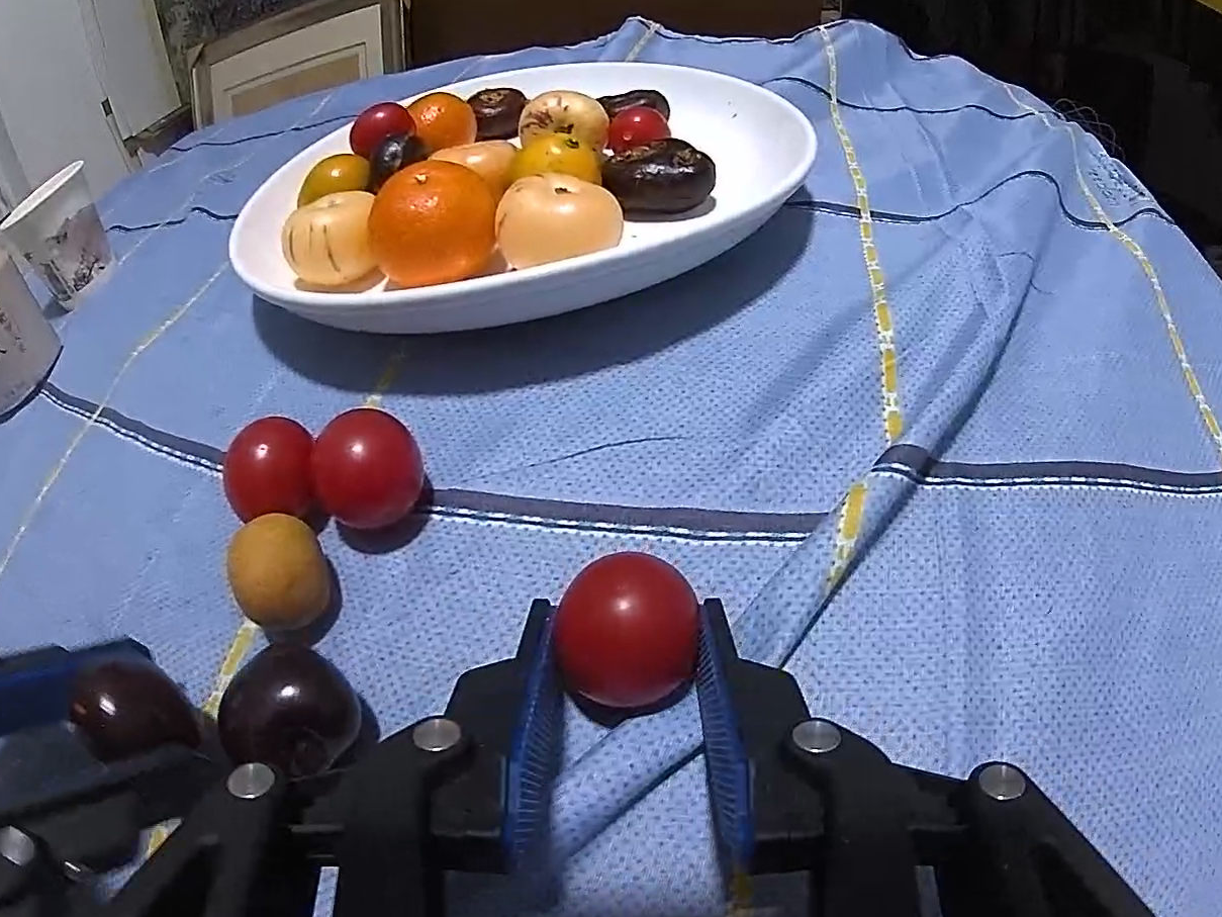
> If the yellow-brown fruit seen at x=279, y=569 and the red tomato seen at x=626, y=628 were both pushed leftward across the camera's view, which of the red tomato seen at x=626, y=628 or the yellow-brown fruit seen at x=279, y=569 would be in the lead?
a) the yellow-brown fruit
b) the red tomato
a
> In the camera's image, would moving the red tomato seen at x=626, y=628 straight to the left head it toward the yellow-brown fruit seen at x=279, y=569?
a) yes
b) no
a
